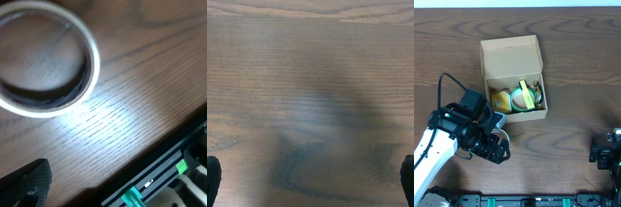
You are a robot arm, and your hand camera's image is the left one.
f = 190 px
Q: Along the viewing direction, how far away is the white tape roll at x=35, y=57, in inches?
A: 6.9 in or so.
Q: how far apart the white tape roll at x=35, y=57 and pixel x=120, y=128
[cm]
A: Looks like 11.9 cm.
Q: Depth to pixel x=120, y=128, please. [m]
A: Close to 0.229 m.
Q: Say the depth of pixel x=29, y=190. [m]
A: 0.088 m or so.
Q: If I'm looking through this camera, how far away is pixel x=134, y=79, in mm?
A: Somewhere near 214 mm.
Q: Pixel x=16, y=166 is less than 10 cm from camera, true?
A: No.
